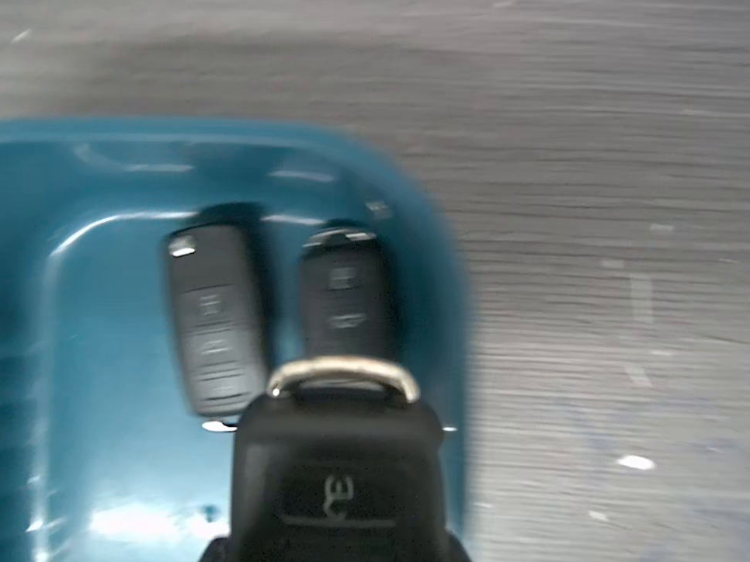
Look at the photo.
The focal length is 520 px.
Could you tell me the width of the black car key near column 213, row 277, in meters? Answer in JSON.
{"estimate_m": 0.029}

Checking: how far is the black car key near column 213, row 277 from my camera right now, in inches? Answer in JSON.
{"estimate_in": 6.6}

